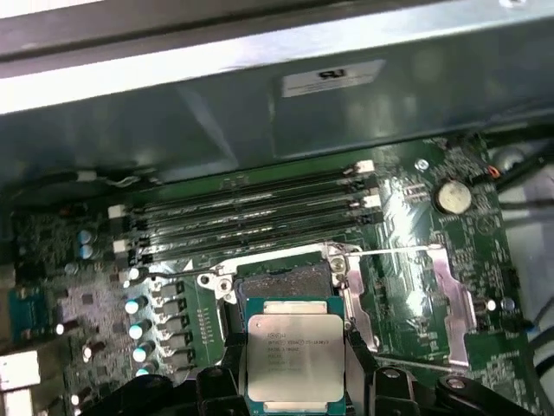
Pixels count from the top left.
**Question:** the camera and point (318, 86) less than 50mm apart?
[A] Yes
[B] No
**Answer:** B

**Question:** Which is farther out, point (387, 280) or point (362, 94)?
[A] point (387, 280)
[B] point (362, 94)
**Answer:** A

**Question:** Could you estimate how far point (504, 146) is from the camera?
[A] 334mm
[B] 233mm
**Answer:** B

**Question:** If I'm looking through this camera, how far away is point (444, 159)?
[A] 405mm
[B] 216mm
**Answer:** B

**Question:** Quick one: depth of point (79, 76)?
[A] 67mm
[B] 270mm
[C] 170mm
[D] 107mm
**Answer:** A

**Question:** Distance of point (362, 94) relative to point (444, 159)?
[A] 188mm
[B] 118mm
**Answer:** B

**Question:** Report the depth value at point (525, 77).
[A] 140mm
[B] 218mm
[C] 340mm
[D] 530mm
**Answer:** A

